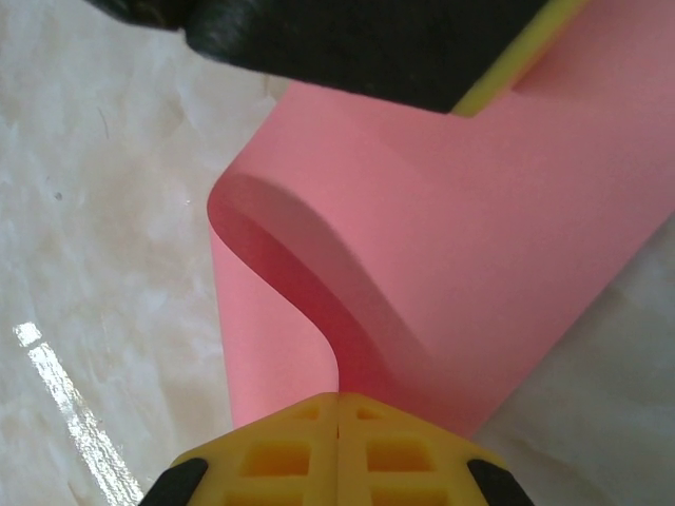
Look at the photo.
### How far apart, point to point, are the point at 401,138 and the point at 20,225?
[A] 0.10 metres
[B] 0.18 metres
[B]

### How far apart, point to point, are the point at 29,256 and the point at 586,229?
[A] 0.21 metres
[B] 1.02 metres
[C] 0.36 metres
[D] 0.60 metres
[A]

### How far apart, point to point, are the point at 435,471 and the point at 426,305?
[A] 0.02 metres
[B] 0.05 metres
[B]

### How far is the point at 20,225 from me, looking through this camera?
[A] 0.18 metres
[B] 0.05 metres
[C] 0.10 metres
[D] 0.03 metres
[A]

### Work out which of the point at 325,295 and the point at 586,229 is closer to the camera.
[A] the point at 325,295
[B] the point at 586,229
[B]

### how much further back is the point at 29,256 compared to the point at 426,305
[A] 0.08 metres
[B] 0.05 metres
[A]

